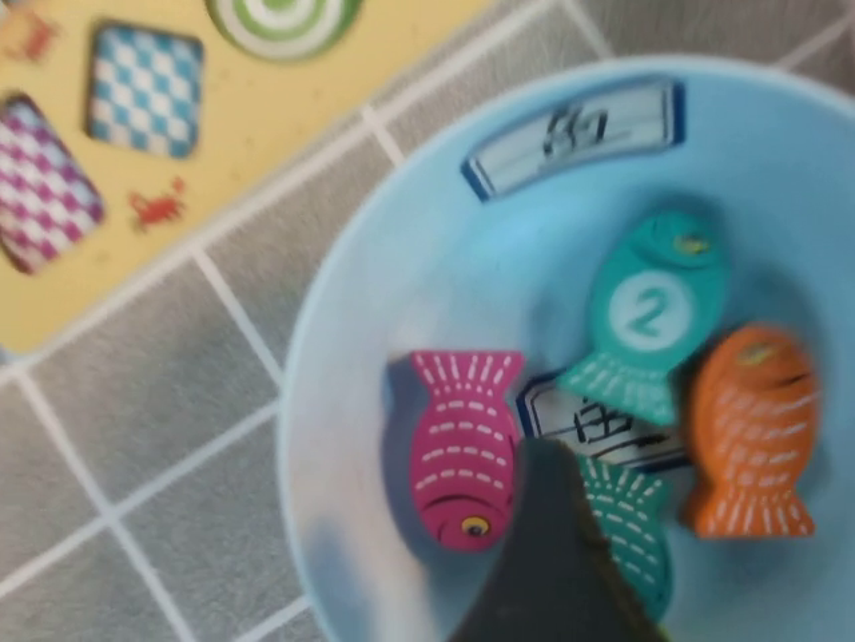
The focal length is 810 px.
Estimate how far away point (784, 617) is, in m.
0.160
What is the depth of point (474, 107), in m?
0.179
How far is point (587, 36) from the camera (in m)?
0.177
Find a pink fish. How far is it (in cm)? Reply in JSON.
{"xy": [468, 434], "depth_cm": 16.1}
